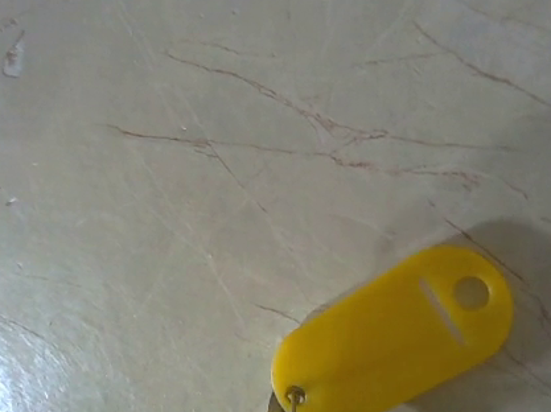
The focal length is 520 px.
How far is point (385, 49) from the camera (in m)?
0.09
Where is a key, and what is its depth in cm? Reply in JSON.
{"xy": [391, 334], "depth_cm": 9.4}
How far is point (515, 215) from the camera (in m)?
0.09
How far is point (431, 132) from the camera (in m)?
0.09
